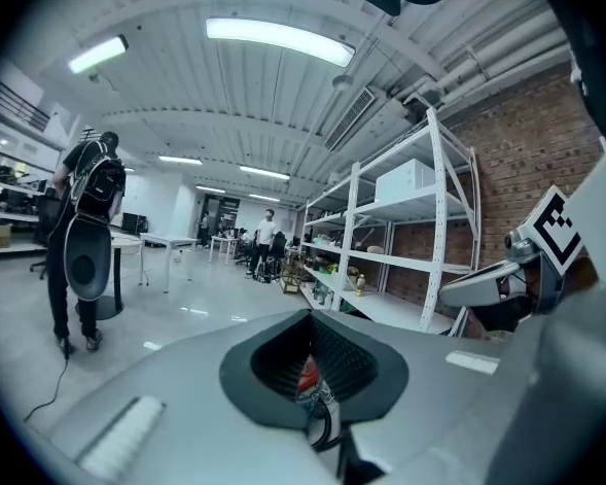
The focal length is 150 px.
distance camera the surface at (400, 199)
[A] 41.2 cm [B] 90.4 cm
[B] 90.4 cm

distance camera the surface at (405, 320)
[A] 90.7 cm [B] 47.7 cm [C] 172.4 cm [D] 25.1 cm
[A] 90.7 cm

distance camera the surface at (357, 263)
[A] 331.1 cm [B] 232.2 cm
[B] 232.2 cm

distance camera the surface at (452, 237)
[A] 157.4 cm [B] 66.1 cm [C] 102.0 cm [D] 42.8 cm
[C] 102.0 cm

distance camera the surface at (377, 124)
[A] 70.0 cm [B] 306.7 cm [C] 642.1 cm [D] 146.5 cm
[D] 146.5 cm

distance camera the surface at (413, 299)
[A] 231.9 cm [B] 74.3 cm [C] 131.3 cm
[C] 131.3 cm

